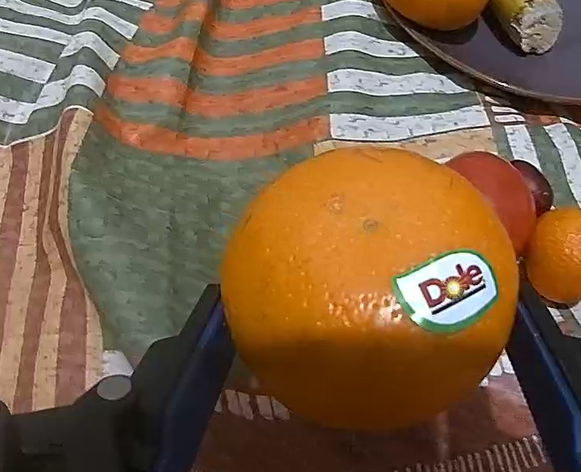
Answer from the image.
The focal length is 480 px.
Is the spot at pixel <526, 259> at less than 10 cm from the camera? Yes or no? No.
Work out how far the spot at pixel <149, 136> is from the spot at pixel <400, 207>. 15.0 cm.
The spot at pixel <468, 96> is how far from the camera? 21.5 cm.
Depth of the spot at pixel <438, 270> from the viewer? 8.5 cm.
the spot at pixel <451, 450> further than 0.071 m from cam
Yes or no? Yes.
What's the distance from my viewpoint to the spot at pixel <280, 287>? 9.2 cm.
